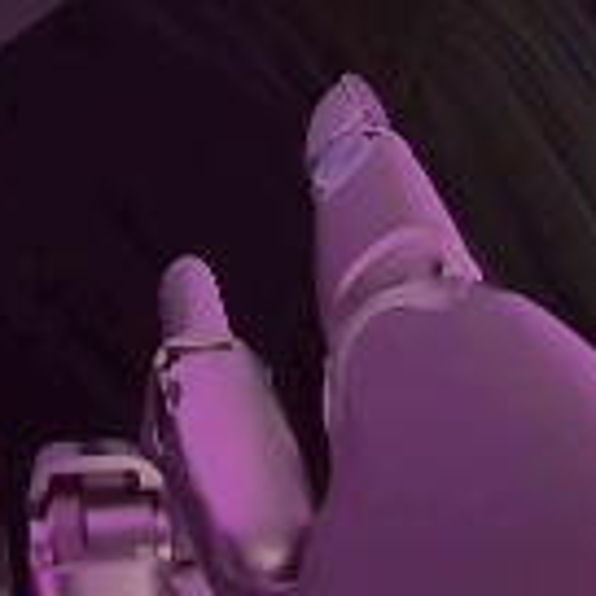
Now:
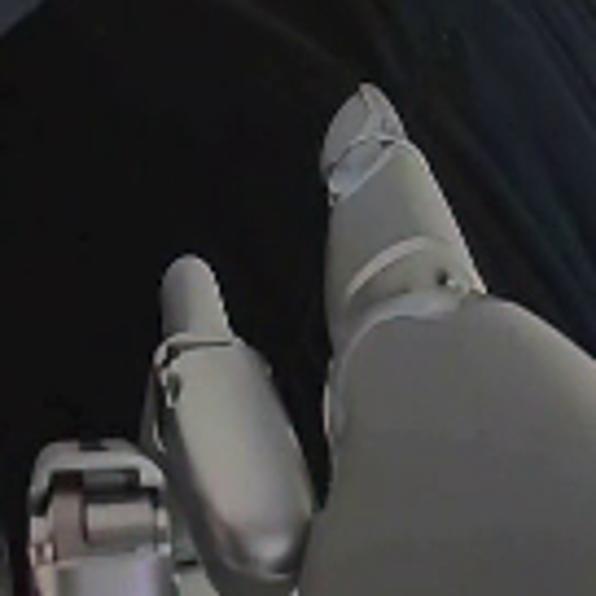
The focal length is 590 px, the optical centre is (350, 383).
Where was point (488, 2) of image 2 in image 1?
[459, 40]
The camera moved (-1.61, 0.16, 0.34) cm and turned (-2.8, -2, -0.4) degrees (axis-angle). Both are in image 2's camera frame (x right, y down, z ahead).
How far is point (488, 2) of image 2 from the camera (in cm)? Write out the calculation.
Same point in image 1: (459, 40)
Lens distortion: too large to triangulate
Depth: about 135.9 cm
